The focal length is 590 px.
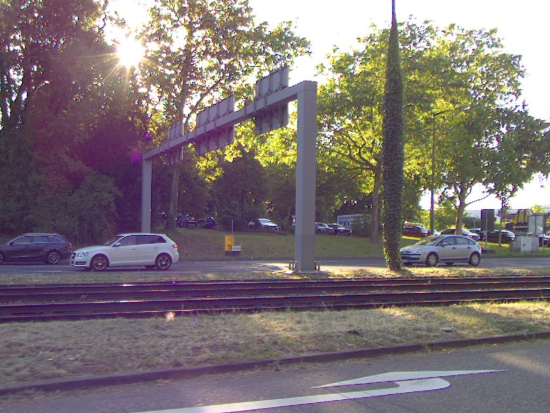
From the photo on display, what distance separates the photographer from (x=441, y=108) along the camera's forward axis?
49.2 meters

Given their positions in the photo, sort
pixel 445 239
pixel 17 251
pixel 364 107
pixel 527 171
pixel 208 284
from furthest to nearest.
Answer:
pixel 527 171
pixel 364 107
pixel 445 239
pixel 17 251
pixel 208 284

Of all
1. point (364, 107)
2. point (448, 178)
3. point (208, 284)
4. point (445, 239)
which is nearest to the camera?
point (208, 284)

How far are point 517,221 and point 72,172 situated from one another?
126 feet

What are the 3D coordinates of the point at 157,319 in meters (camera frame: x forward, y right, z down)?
(7.19, -1.46, 1.35)

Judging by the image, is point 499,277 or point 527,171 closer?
point 499,277

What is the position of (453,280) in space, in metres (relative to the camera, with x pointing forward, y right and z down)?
(17.46, 4.79, 1.97)

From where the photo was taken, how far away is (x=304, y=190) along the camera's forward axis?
18882 mm

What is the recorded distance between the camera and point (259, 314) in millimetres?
8048

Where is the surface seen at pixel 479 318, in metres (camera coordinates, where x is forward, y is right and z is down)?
(8.92, 2.79, 1.52)

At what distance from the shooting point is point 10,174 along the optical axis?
111ft

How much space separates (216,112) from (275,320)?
18168 mm

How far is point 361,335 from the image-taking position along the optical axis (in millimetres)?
7364

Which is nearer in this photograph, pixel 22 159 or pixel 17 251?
pixel 17 251

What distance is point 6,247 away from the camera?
2588cm

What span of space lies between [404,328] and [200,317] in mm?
2616

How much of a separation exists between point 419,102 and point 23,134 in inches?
1010

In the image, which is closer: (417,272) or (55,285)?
(55,285)

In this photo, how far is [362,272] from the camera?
1795cm

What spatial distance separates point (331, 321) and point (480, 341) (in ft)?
6.00

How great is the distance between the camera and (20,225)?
108 feet

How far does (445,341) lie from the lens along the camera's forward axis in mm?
7790

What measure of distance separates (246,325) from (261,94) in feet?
48.8
